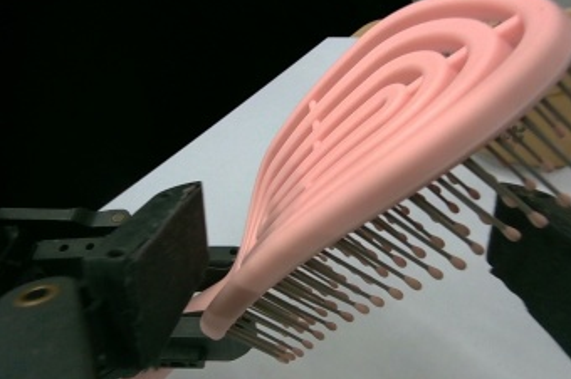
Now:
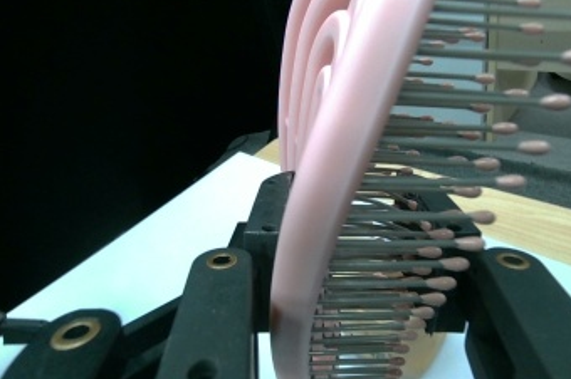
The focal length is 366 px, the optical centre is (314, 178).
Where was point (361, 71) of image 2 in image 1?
moved
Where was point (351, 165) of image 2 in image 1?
moved
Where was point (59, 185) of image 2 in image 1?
[165, 119]
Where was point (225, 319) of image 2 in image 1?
on the gripper
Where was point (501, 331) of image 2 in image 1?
on the gripper
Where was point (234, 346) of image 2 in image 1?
on the gripper
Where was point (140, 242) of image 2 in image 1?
[240, 119]
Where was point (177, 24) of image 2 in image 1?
out of view
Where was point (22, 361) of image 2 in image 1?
on the gripper
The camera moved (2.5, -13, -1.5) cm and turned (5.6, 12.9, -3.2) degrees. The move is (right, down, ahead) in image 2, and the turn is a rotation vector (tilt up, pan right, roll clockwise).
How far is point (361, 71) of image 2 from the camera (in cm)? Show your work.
Match in image 1: it moved, so can't triangulate
Depth: about 4.8 cm
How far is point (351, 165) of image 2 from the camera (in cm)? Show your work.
Match in image 1: it moved, so can't triangulate
Depth: about 5.1 cm
